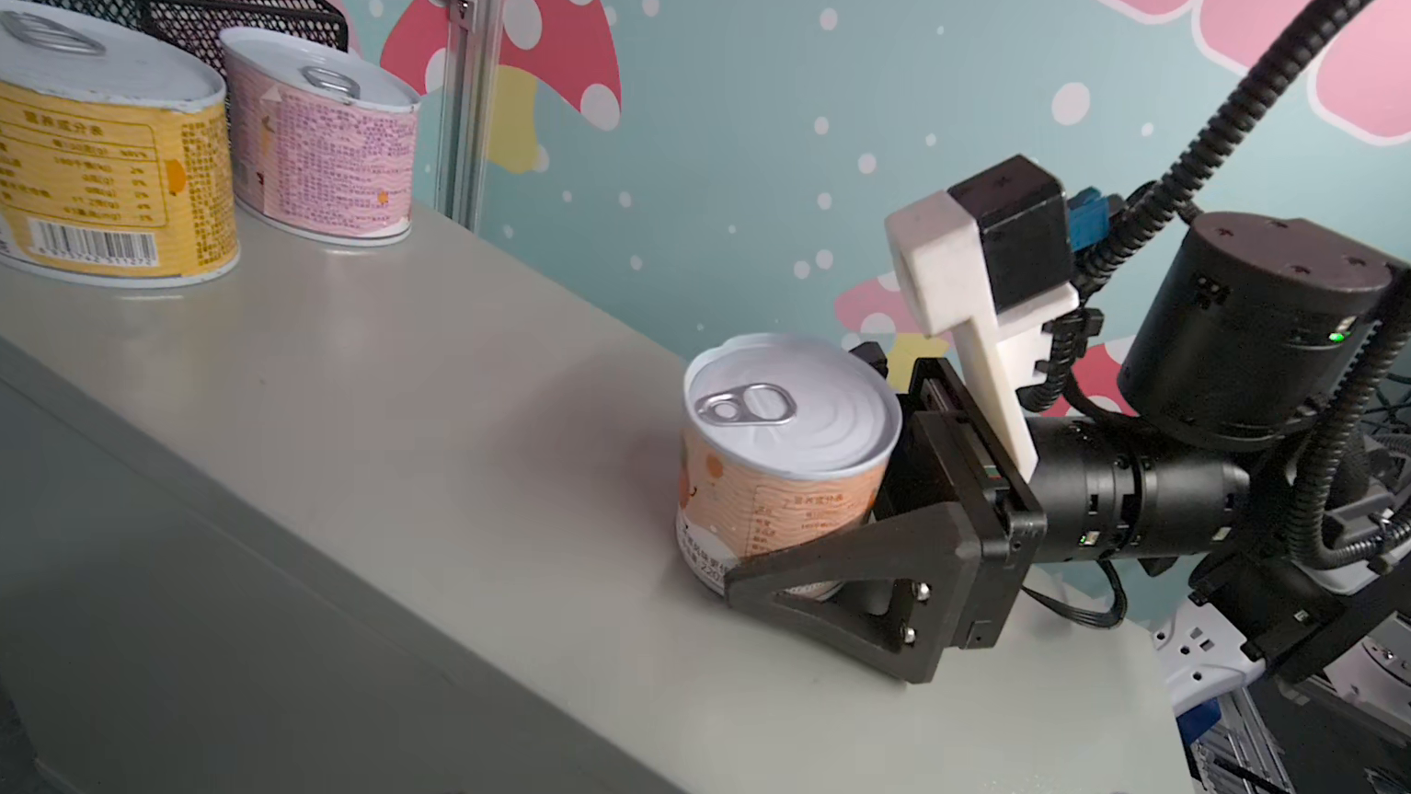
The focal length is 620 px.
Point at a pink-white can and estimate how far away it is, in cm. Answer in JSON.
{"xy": [322, 108], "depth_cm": 26.5}
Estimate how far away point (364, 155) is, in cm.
28.3
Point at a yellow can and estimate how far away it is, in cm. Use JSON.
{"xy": [71, 116], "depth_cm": 19.0}
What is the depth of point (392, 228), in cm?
31.5
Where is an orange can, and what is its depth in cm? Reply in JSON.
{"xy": [795, 415], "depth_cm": 20.6}
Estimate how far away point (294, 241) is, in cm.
28.6
